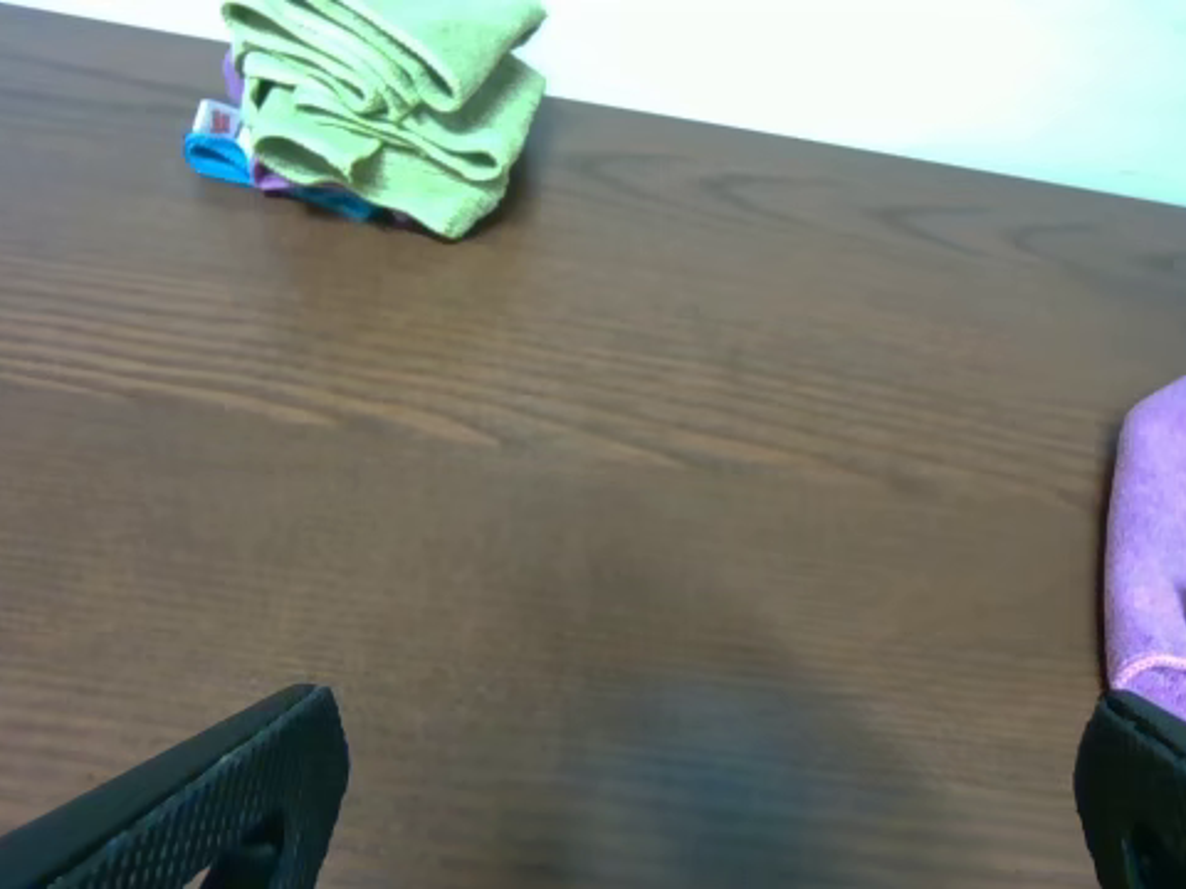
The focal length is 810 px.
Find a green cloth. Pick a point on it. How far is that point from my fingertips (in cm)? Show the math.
Where the fingertips would meet: at (697, 729), depth ≈ 9.5 cm
Green cloth: at (394, 95), depth ≈ 36.3 cm
Ahead = object depth − fingertip depth = 36.3 − 9.5 = 26.8 cm
Right of the fingertips ≈ -14.1 cm
Down from the fingertips ≈ -19.3 cm
Total distance = √(ahead² + right² + down²) = √(26.8² + (-14.1)² + (-19.3)²) = 35.9 cm
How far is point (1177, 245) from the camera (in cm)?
57.5
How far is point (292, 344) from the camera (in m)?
0.336
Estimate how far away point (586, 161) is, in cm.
50.4
